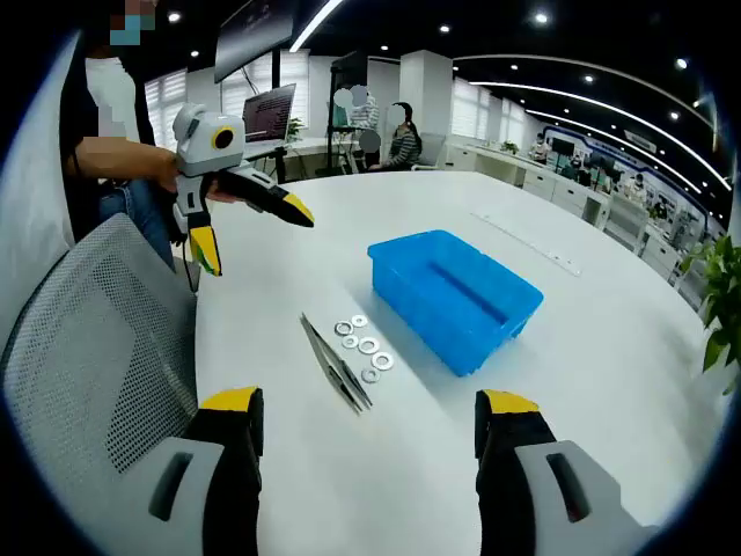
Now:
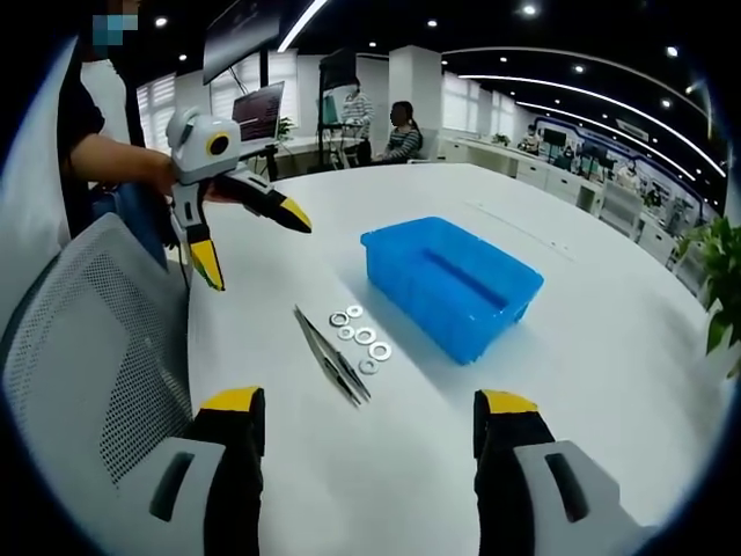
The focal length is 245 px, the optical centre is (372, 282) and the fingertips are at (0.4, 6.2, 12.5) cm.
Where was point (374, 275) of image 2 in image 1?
[379, 286]
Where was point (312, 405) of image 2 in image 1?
[314, 411]
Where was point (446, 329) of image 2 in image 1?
[446, 342]
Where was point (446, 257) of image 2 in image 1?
[450, 271]
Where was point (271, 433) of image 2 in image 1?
[270, 436]
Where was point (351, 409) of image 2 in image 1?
[353, 416]
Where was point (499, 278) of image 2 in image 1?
[501, 294]
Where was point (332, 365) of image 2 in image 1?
[336, 373]
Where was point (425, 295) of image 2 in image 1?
[427, 308]
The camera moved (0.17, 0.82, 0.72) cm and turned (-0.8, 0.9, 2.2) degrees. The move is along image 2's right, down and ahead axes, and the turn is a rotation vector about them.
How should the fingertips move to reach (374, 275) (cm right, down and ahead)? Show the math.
In image 1: (379, 286)
Lens distortion: small
With the camera's turn undone = (379, 286) rotated by (0.8, -0.9, -2.2) degrees = (375, 282)
Shift in y = 282 - 275 = 7 px, too small to triangulate
Estimated depth ≈ 26.4 cm
Right of the camera = (x - centre x) * depth / focal length = (374 - 372) * 26.4 / 245 = 0.2 cm
Down from the camera = (y - centre y) * depth / focal length = (275 - 282) * 26.4 / 245 = -0.8 cm
Offset = (right, down, depth) - fingertips = (0.2, -0.8, 26.4) - (0.4, 6.2, 12.5) = (-0.2, -7.0, 13.9) cm
Would the fingertips close on that exact spot? no
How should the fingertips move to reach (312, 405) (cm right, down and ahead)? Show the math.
In image 1: (314, 411)
Lens distortion: too large to triangulate
Estimated depth ≈ 15.8 cm
Right of the camera ≈ -4.4 cm
Down from the camera ≈ 9.0 cm
Offset = (right, down, depth) - fingertips = (-4.4, 9.0, 15.8) - (0.4, 6.2, 12.5) = (-4.8, 2.8, 3.3) cm
Would the fingertips close on that exact spot? no
